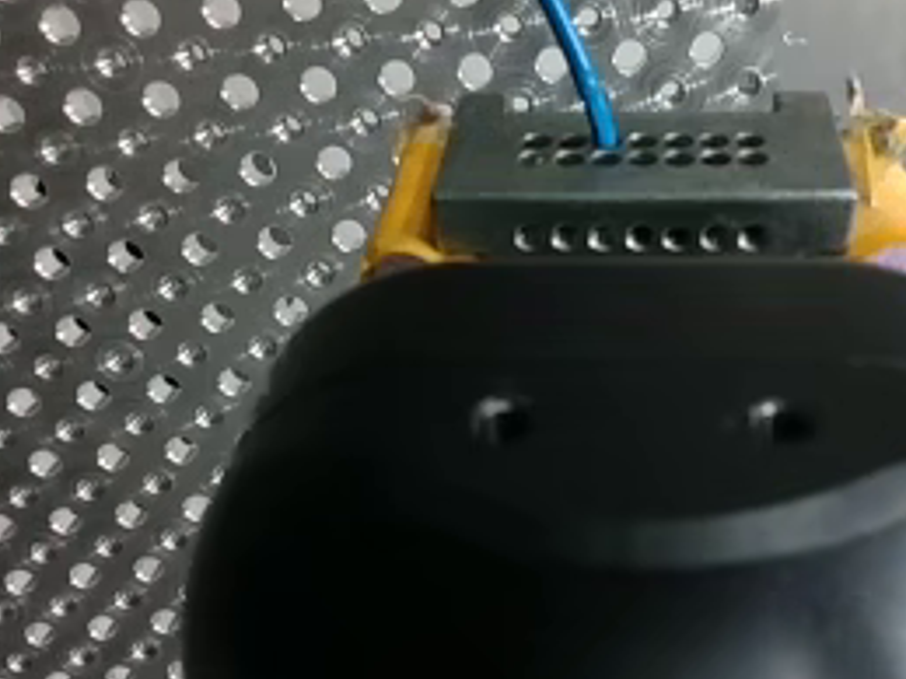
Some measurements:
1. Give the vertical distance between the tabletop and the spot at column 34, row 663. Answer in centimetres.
About 0.0 cm
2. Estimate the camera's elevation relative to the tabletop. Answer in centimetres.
About 28.3 cm
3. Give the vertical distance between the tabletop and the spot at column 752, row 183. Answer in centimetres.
About 16.8 cm
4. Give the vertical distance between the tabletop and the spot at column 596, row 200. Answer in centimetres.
About 17.0 cm
